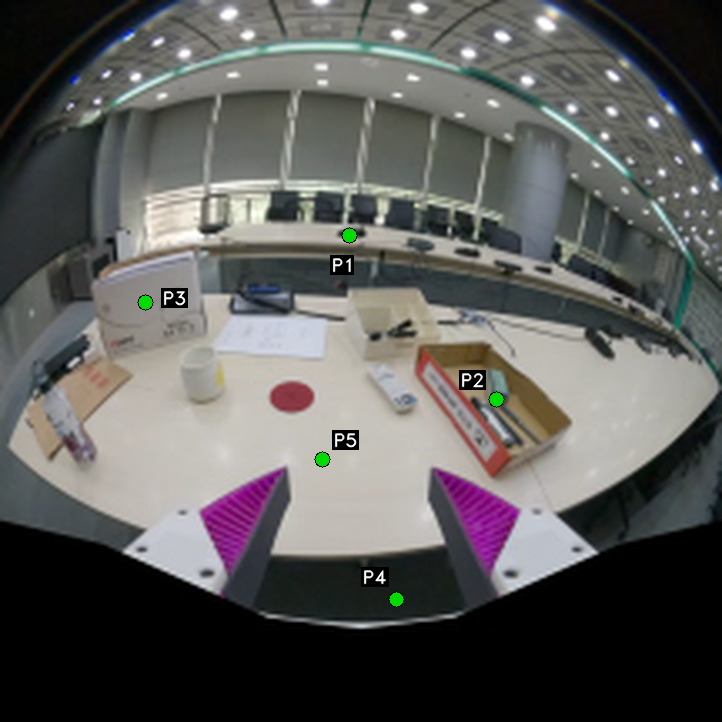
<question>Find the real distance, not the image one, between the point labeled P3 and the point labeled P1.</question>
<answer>68.2 inches</answer>
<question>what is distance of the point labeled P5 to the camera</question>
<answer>18.2 inches</answer>
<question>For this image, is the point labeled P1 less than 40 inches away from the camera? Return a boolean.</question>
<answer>false</answer>
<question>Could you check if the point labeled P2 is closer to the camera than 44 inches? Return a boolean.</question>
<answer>true</answer>
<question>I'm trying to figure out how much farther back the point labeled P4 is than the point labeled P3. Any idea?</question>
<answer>14.6 inches</answer>
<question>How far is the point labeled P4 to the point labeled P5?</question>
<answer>40.4 inches</answer>
